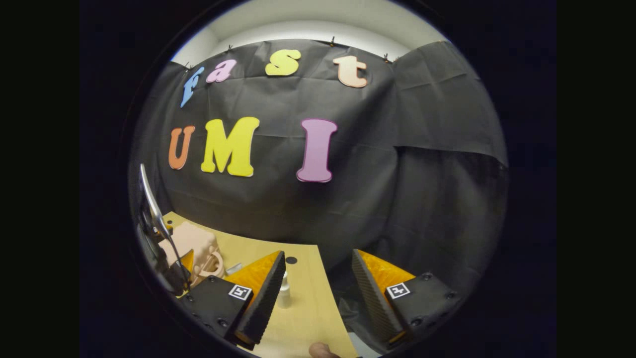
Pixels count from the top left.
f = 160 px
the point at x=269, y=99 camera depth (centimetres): 67.3
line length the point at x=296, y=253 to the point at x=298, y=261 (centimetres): 6.8
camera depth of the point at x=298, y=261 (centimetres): 68.7
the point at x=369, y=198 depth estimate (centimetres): 84.6
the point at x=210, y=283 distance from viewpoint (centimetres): 7.0
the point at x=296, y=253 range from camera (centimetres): 75.2
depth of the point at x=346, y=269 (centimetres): 95.2
